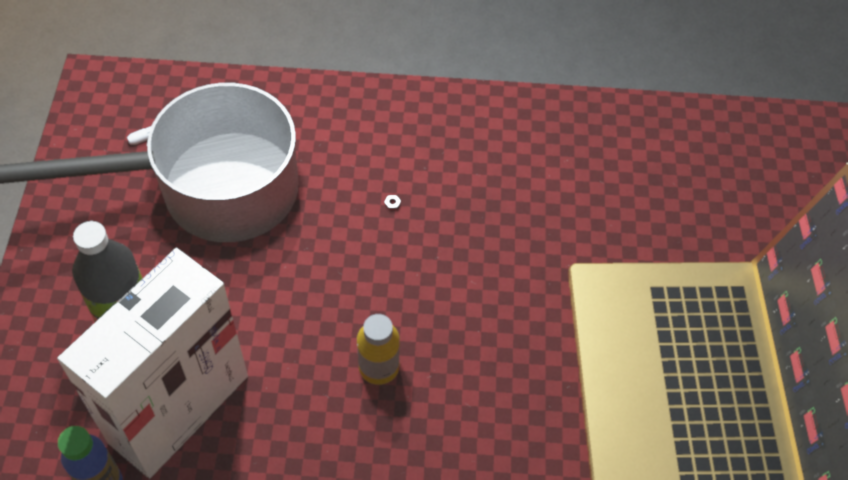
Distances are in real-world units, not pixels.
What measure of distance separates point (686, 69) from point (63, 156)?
1745 millimetres

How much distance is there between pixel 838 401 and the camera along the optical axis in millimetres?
1086

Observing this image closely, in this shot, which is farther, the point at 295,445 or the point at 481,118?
the point at 481,118

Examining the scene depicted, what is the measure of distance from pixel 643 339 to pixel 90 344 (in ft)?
1.979

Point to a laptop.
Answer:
(721, 358)

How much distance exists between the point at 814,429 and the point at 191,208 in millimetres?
722

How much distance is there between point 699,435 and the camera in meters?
1.160

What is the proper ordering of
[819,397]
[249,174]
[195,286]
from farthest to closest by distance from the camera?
[249,174] > [819,397] > [195,286]

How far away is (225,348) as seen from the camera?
110.7cm

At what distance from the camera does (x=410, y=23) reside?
2.725 m

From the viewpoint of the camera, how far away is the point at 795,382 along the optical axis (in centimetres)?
116.3

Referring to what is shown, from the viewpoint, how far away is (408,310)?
1248 mm

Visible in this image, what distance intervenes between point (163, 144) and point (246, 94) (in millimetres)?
117

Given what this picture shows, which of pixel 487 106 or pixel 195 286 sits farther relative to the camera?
pixel 487 106

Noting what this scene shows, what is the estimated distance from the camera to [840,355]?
3.579ft

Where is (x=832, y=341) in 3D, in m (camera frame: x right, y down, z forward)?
(0.420, 0.104, 1.107)

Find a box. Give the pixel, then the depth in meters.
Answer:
(158, 362), 1.003 meters

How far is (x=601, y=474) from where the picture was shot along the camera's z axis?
113.5 cm

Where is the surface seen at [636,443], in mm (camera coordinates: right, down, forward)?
(228, 218, 1155)
